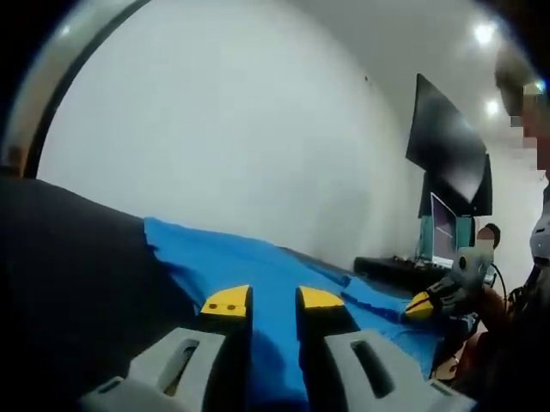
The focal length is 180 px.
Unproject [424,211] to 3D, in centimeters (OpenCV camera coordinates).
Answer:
(99.5, 3.3, 95.6)

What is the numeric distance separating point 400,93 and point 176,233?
2275 mm

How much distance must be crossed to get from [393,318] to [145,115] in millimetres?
859

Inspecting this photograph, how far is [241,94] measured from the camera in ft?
2.093

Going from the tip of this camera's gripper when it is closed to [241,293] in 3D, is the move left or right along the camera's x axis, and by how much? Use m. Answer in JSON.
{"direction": "left", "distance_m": 0.020}

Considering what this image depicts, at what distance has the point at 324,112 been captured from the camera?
907 millimetres

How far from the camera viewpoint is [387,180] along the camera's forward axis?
1434 mm

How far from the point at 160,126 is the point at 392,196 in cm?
186.4

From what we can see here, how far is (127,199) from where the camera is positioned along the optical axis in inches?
17.76

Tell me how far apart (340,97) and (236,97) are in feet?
2.383

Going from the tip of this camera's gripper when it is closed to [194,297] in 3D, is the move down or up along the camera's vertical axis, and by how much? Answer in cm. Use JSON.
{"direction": "down", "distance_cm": 5.1}

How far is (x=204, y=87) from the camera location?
545mm

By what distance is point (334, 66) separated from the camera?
944 mm

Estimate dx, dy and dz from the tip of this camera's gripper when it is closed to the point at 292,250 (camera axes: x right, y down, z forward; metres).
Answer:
(0.066, 0.150, 0.701)

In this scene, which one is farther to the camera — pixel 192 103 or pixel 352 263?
pixel 352 263

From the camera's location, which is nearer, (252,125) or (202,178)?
(202,178)

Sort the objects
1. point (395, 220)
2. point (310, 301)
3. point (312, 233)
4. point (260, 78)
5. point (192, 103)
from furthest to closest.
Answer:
point (395, 220) > point (312, 233) > point (260, 78) > point (192, 103) > point (310, 301)

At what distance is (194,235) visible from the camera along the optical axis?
0.445 m

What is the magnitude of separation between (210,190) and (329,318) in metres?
0.632

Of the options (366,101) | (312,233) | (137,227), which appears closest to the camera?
(137,227)

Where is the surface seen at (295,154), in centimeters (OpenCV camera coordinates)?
(7.6, -24.7, 82.5)

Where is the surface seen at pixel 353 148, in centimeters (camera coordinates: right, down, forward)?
(48.9, -38.5, 107.9)

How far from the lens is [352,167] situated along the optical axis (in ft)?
3.578

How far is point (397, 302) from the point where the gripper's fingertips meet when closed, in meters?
0.336

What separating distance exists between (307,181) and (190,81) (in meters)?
0.703

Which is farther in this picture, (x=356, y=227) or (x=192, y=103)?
(x=356, y=227)

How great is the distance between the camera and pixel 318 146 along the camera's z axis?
902 millimetres
